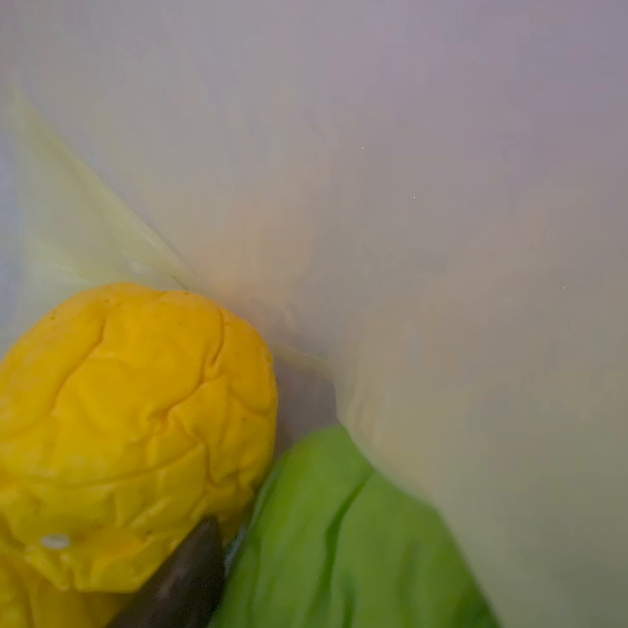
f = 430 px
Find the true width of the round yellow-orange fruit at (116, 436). approx. 6.2 centimeters
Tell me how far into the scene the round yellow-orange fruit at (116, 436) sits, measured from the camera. approx. 8.5 centimeters
